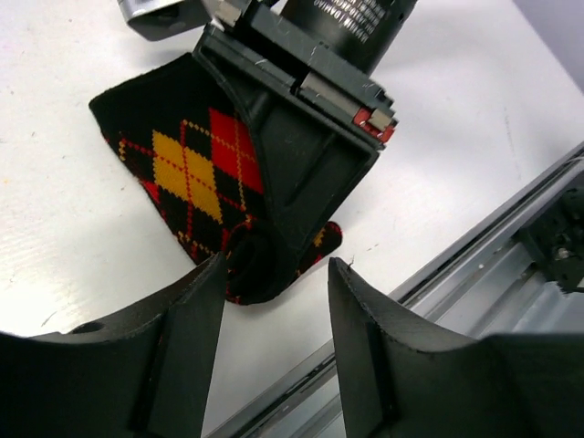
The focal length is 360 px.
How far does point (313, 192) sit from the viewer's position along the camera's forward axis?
18.7cm

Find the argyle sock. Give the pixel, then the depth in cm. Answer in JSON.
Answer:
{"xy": [182, 164], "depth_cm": 20.0}

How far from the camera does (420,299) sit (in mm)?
259

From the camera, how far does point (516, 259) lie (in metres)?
0.320

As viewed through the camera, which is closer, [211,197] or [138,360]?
[138,360]

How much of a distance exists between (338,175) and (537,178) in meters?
0.317

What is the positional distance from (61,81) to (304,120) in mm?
152

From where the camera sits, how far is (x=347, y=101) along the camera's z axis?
0.165 m

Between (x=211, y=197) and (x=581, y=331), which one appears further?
(x=581, y=331)

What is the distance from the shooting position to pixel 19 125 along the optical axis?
0.633 ft

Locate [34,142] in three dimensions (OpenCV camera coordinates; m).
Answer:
(-0.140, -0.043, 0.193)

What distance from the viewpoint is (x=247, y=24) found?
155 mm

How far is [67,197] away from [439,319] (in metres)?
0.252

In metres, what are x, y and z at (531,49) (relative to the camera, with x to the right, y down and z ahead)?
(0.342, -0.243, 0.501)

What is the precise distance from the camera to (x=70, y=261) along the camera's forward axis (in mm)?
179

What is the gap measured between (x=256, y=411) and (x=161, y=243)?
0.106 metres

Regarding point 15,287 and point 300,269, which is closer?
point 15,287

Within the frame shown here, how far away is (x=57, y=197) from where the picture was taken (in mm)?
187
